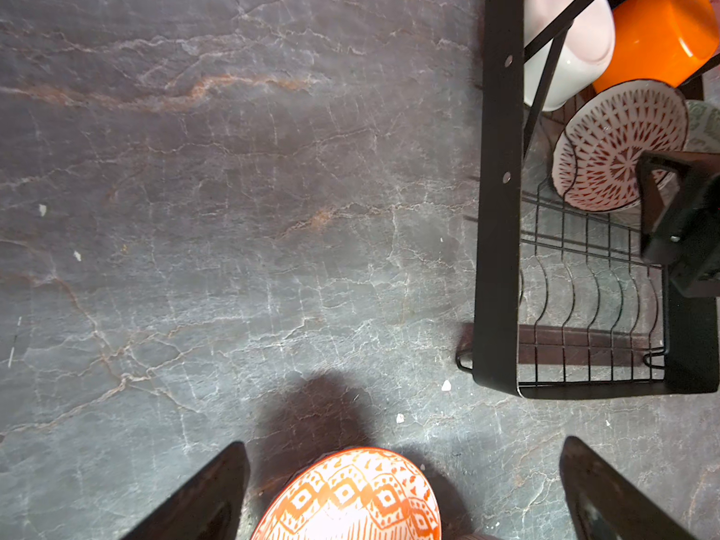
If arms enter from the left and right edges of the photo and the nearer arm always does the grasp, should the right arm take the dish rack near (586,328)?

Yes.

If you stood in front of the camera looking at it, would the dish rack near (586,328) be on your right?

No.

